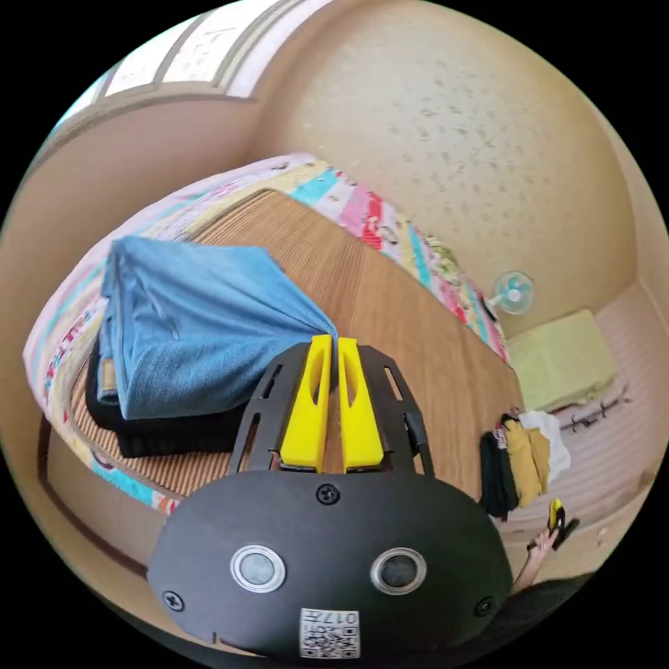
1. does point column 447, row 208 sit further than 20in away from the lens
yes
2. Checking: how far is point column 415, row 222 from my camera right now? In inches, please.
44.4in
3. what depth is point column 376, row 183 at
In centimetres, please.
98.1cm
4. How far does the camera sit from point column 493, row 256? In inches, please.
45.0in
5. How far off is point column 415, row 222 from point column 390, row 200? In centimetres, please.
22.7cm
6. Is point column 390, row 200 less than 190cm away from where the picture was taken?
yes
